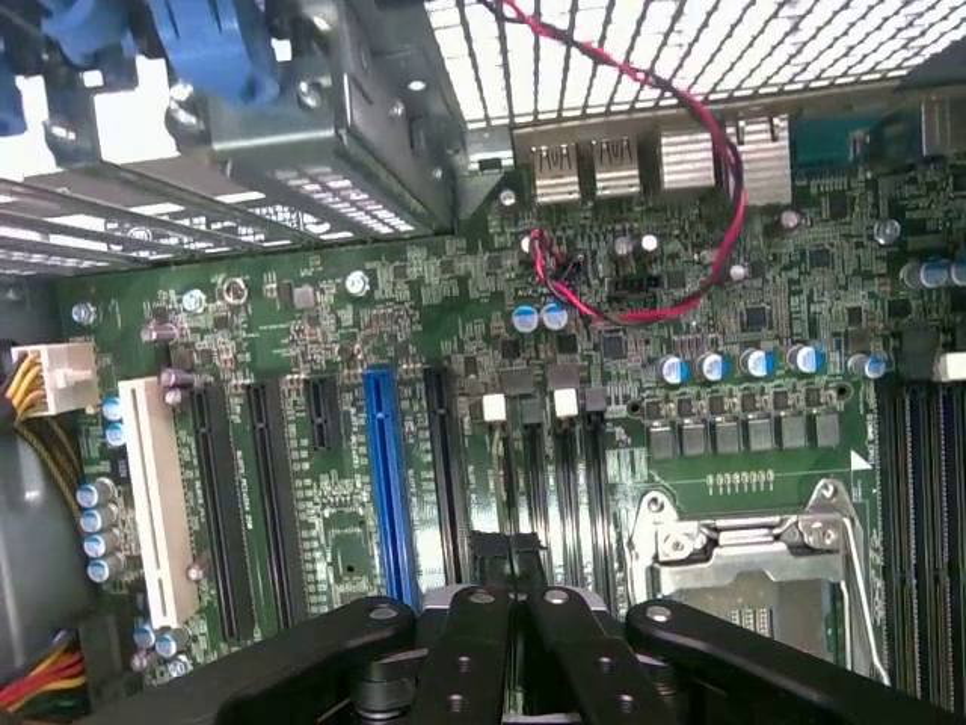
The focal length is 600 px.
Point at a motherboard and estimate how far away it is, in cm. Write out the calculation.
Position in the image: (373, 404)
Edge pixels: (82, 425), (907, 425)
Span in pixels = 907 - 82 = 825 px
Actual span ≈ 28.2 cm
Distance = focal length · actual span / span in pixels = 600 · 28.2 / 825 = 20.5 cm
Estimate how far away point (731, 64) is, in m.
0.129
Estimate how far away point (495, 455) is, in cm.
20.1
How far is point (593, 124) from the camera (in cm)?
15.9
